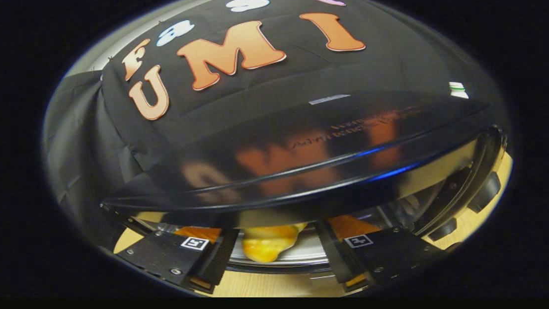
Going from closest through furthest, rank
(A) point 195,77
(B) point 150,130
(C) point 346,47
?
(C) point 346,47, (A) point 195,77, (B) point 150,130

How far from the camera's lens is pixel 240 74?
53.5 cm

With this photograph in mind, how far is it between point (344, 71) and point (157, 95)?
0.841 meters

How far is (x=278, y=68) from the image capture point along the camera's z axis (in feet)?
1.688

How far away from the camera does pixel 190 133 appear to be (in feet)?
2.246

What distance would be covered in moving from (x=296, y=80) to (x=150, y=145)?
0.869 meters

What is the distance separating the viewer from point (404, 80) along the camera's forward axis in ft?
1.497

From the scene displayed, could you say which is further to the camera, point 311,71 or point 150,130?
point 150,130

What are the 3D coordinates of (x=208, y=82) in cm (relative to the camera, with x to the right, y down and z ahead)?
(-26.6, -33.0, 55.3)

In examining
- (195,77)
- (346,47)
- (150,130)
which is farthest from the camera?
(150,130)

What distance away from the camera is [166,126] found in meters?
0.674

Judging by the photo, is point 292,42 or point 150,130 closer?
point 292,42

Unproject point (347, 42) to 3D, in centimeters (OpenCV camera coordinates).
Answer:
(27.4, -48.7, 42.2)

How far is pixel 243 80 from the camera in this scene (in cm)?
54.7

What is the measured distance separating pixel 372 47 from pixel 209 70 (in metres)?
0.668

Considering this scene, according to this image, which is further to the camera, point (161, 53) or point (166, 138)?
point (166, 138)

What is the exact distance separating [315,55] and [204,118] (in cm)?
53.2

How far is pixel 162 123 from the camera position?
2.183ft

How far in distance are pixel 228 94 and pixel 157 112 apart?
0.419 m

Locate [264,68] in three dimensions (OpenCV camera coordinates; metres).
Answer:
(-0.038, -0.359, 0.517)

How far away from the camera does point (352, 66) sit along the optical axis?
0.476 meters

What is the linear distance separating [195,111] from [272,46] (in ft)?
1.434

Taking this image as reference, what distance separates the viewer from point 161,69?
51.4 centimetres
